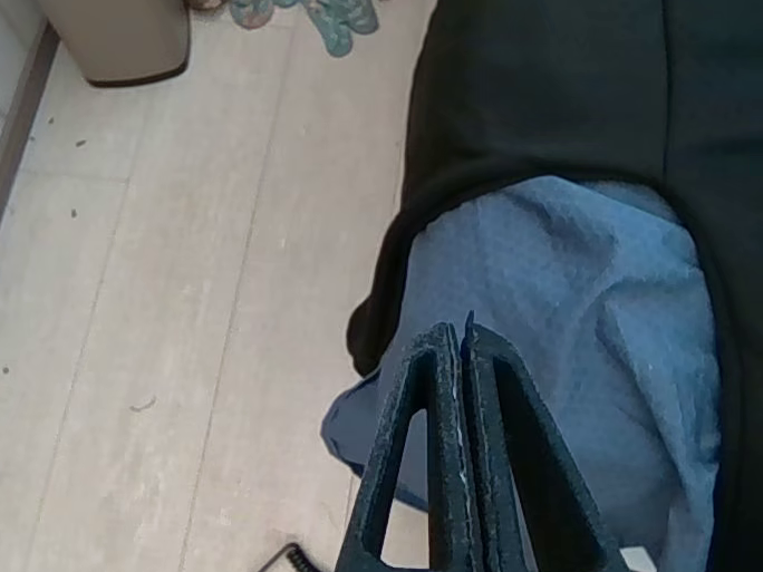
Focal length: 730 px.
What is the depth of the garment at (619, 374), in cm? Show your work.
True span ~ 19.9 cm
Edges: (444, 215), (716, 462)
Span in pixels = sqrt((716 - 444)**2 + (462 - 215)**2) = 367 px
Distance = focal length * true span / span in pixels = 730 * 19.9 / 367 = 39.6 cm
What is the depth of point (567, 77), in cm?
40.2
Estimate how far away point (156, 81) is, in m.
1.142
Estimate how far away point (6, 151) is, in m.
1.078
